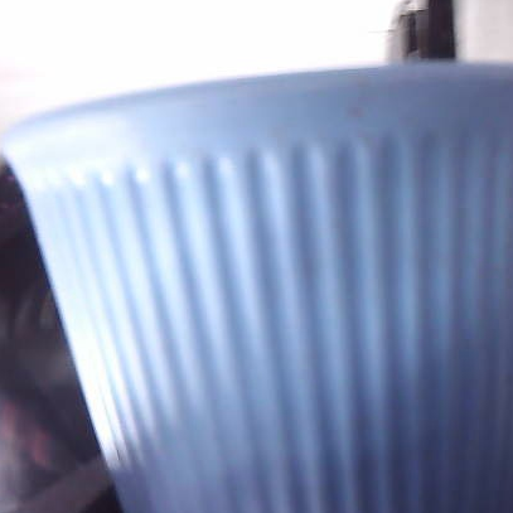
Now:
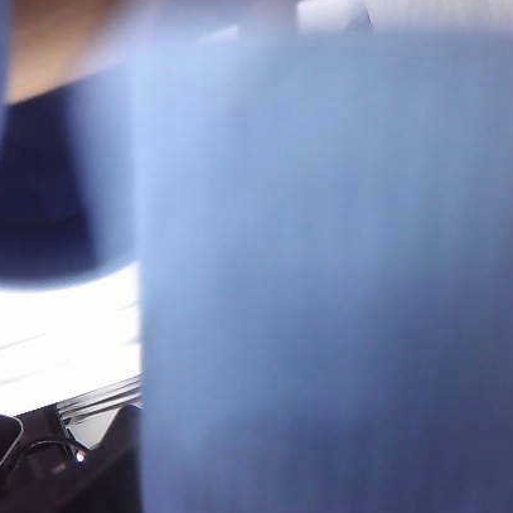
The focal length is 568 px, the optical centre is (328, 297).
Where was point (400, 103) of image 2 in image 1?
out of view
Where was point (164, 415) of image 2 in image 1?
moved
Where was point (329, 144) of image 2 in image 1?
out of view
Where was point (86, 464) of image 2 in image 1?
on the gripper
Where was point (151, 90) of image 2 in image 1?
out of view
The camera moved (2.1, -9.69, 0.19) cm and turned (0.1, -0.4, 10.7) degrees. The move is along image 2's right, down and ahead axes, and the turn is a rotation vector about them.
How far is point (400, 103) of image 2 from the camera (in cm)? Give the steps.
In image 1: out of view, so can't triangulate
Depth: about 6.7 cm
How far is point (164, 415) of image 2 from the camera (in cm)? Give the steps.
In image 1: it moved, so can't triangulate
Depth: about 8.2 cm
